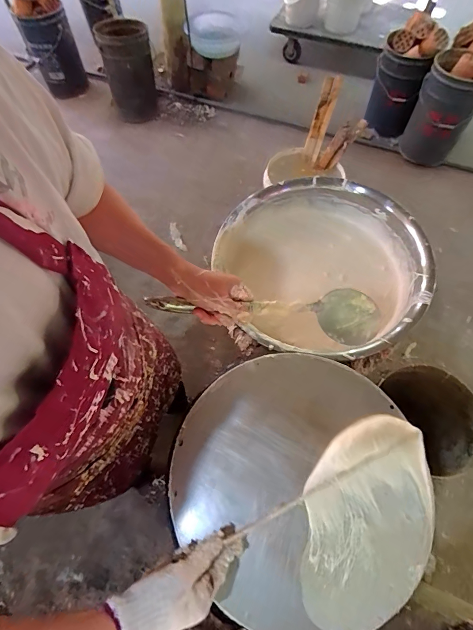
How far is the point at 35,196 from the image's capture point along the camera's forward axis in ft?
0.880

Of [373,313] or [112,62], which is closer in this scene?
[373,313]

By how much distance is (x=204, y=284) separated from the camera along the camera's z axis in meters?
0.481

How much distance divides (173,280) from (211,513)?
0.349m

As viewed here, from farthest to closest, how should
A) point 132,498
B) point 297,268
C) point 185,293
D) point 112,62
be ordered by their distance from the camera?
point 112,62 > point 132,498 > point 297,268 > point 185,293

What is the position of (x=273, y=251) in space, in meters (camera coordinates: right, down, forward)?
(0.107, -0.182, 1.003)

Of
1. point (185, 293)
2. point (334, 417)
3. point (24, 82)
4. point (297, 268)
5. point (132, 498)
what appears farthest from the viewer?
point (132, 498)

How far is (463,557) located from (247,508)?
1143mm

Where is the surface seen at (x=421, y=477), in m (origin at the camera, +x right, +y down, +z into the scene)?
(0.280, 0.247, 0.533)

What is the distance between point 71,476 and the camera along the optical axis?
489 mm

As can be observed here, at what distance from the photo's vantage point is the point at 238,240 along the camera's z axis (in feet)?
3.347

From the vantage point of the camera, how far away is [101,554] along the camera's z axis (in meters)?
1.196

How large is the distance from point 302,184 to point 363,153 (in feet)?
4.461

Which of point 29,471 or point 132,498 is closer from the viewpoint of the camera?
point 29,471

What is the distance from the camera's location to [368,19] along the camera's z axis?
2.163m

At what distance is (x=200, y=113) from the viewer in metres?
2.242

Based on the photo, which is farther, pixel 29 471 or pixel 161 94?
pixel 161 94

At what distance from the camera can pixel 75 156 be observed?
0.362 metres

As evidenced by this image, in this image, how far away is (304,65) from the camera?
235.1 cm

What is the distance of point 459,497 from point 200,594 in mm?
1217

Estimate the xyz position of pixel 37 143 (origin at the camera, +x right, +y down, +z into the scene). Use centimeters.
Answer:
(-15.5, -13.4, 27.4)

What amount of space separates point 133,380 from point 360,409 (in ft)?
1.192

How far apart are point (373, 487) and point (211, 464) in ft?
0.807
